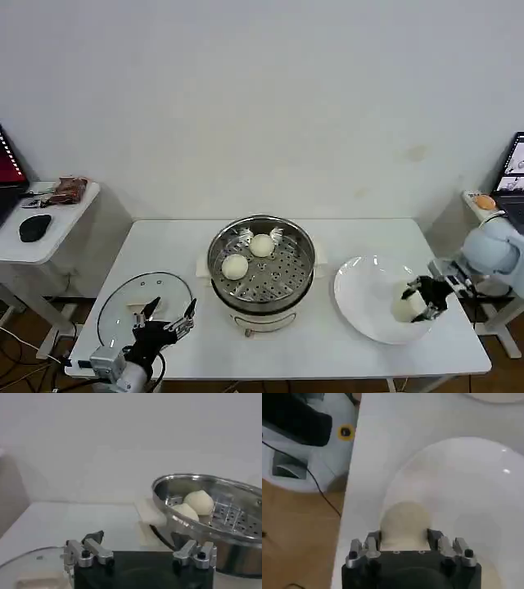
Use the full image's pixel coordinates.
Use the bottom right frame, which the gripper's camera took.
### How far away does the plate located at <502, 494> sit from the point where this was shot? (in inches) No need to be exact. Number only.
12

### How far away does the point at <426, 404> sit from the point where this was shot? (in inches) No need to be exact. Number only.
14

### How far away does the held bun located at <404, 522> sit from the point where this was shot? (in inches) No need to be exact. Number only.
8

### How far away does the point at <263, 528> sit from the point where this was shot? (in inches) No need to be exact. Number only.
40

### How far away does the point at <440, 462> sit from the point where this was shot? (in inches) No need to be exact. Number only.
12

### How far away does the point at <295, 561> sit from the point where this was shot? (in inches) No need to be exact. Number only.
39

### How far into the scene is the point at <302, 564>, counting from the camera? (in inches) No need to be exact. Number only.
39

